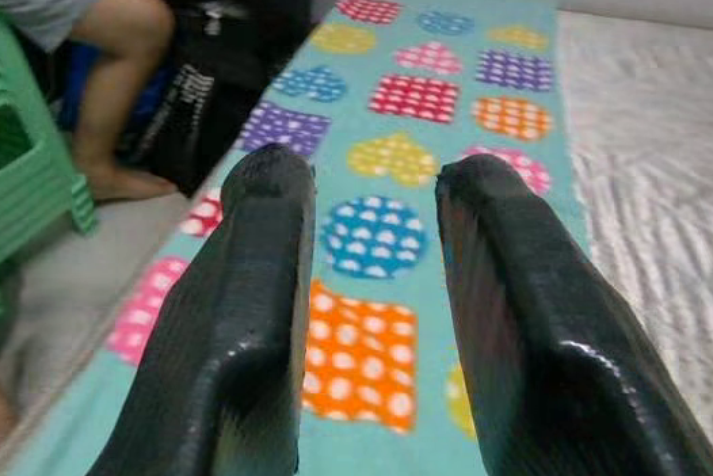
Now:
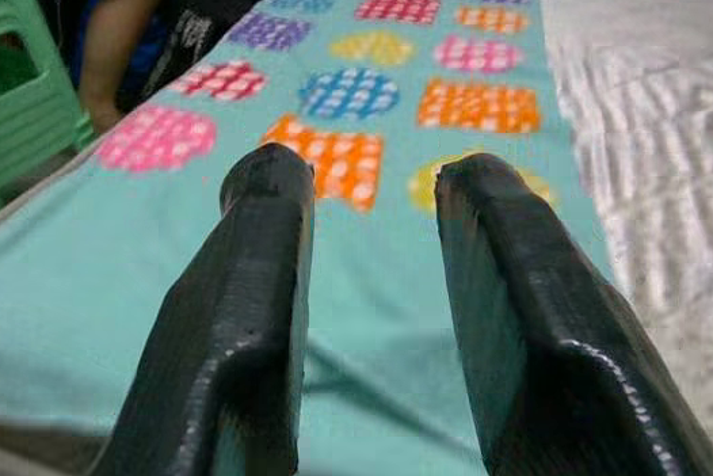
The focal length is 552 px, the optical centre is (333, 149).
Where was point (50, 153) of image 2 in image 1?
[46, 225]
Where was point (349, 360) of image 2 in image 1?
out of view
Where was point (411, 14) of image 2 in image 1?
[428, 108]
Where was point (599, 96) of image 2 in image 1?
[632, 243]
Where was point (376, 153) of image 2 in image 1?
[409, 337]
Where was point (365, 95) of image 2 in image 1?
[389, 238]
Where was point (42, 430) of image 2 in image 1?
out of view
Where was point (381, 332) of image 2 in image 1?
out of view
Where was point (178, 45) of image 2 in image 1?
[177, 99]
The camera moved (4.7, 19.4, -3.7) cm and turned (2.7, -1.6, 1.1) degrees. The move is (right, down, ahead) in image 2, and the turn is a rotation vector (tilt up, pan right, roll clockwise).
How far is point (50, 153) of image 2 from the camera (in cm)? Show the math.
Same point in image 1: (46, 225)
Lens distortion: small
With the camera's turn undone = (46, 225) rotated by (-2.7, 1.6, -1.1) degrees = (65, 256)
Parallax in y = 256 - 153 = 103 px
Pixels from centre = 256 - 149 = 107 px
Depth = (focal length · move down - pixels from centre · move ahead) / parallax = (552 · 19.4 - 107 · (-3.7)) / 103 = (10708.8 - (-395.9)) / 103 = 11104.7 / 103 = 107.8 cm
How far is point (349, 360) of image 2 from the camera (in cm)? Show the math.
Same point in image 1: out of view, so can't triangulate
Depth by eye ≈ 32.7 cm
